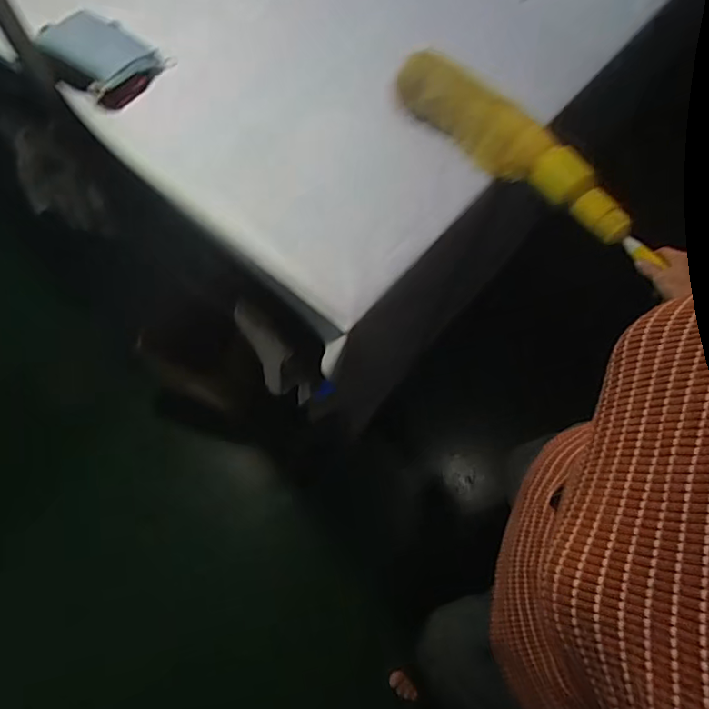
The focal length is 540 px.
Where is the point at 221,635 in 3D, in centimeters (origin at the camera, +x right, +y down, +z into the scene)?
(-23.7, 50.1, 96.6)

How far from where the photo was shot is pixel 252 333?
1.149 meters

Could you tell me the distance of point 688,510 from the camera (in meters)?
0.215

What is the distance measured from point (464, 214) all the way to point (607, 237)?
7.92 inches

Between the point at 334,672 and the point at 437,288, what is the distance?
28.43 inches

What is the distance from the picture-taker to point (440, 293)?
3.484 ft

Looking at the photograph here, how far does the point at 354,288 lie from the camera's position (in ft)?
2.439

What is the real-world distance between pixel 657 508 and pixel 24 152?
58.35 inches

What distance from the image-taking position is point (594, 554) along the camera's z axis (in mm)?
246

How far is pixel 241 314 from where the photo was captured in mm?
1161

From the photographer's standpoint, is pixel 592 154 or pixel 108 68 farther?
pixel 592 154

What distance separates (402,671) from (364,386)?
624mm

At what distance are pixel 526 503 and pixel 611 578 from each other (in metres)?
0.275

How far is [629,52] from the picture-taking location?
0.920 meters

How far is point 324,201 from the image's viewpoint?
0.834 m

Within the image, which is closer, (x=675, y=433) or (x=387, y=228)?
(x=675, y=433)

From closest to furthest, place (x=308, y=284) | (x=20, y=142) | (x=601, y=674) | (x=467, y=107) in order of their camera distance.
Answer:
(x=601, y=674) < (x=308, y=284) < (x=467, y=107) < (x=20, y=142)

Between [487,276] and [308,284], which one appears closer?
[308,284]

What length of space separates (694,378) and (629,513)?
69 millimetres

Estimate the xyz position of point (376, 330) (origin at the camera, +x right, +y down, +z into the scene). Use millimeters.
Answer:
(44, -47, 1064)

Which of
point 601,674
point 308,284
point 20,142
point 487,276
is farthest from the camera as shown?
point 20,142

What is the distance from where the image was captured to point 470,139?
0.834 meters

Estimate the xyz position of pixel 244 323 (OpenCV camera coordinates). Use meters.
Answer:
(-0.239, -0.068, 1.173)
